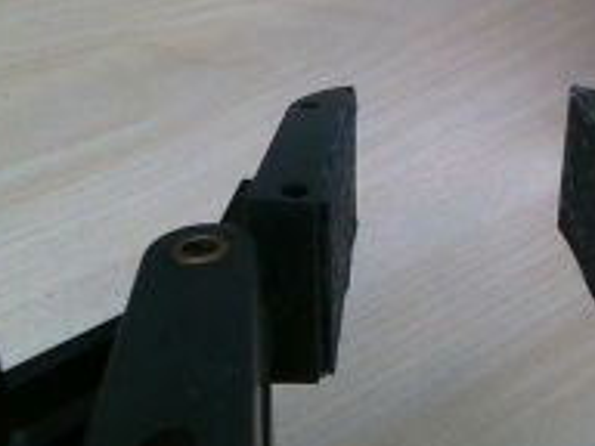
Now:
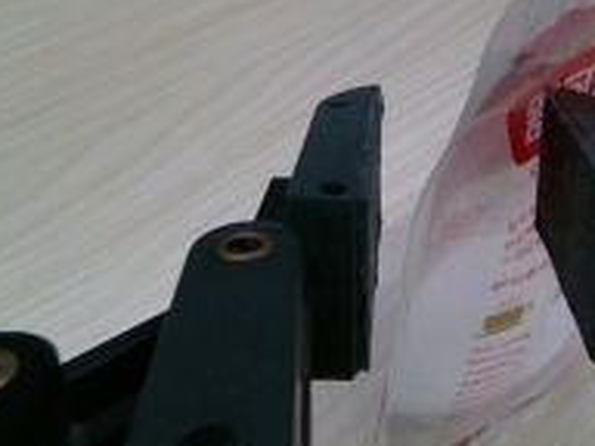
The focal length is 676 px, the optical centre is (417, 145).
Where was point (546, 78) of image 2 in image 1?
moved
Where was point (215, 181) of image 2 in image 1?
out of view
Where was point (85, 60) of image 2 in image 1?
out of view
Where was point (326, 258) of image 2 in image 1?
on the gripper
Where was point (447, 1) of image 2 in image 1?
out of view
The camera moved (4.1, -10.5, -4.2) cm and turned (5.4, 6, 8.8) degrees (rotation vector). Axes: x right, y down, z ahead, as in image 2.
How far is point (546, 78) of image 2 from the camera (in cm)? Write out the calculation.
In image 1: it moved, so can't triangulate
Estimated depth ≈ 10.4 cm
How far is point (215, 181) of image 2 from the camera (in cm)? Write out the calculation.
In image 1: out of view, so can't triangulate
Estimated depth ≈ 30.4 cm
